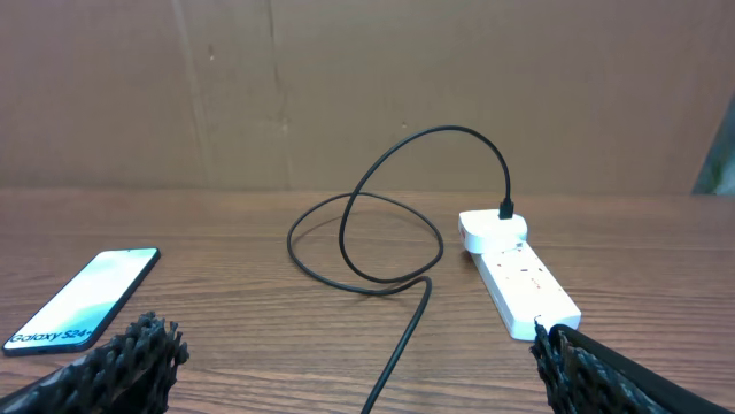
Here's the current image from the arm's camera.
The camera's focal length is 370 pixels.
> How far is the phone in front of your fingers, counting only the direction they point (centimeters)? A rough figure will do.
19 cm
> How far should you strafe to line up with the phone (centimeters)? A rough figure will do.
left 28 cm
